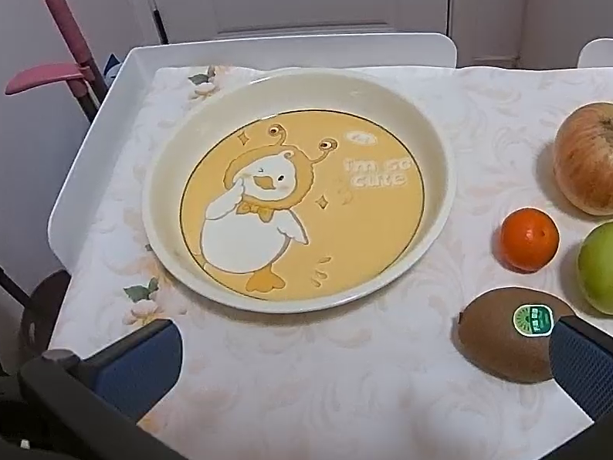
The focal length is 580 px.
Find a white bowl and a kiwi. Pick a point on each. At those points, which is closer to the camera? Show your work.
White bowl: pixel (280, 92), depth ~ 42.4 cm
Kiwi: pixel (486, 336), depth ~ 28.4 cm
Compare the depths: 28.4 < 42.4
Closer: kiwi
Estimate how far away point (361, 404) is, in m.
0.29
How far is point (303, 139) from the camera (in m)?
0.41
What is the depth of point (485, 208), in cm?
37.2
